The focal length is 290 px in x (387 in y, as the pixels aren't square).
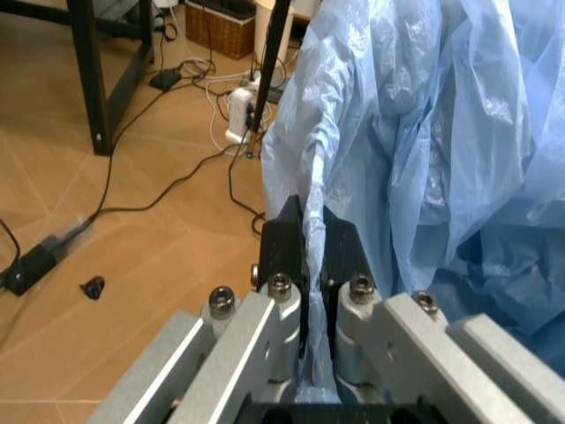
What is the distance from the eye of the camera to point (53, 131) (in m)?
1.040

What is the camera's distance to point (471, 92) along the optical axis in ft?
0.503

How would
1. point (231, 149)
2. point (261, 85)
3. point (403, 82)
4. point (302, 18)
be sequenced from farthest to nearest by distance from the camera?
point (302, 18) > point (231, 149) > point (261, 85) > point (403, 82)

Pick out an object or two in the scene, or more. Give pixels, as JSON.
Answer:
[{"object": "bag", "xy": [312, 221]}]

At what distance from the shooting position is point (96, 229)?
0.818 m

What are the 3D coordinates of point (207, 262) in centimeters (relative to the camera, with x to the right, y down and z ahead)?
(-21.4, 10.7, 83.0)

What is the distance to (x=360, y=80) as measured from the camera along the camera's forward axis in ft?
0.434

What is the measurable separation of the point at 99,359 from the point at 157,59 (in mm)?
1346

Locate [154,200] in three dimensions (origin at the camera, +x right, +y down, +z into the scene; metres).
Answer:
(-0.416, -0.034, 0.936)

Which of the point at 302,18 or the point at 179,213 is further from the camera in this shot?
the point at 302,18

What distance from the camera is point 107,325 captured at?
26.06 inches

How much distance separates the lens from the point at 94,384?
0.585 metres

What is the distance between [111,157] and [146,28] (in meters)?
0.738

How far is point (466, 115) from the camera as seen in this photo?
0.157 meters

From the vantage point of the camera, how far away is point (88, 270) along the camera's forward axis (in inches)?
28.90

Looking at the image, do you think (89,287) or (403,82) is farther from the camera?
(89,287)

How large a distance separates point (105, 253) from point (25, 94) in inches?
31.23

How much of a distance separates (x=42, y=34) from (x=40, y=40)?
0.253 ft
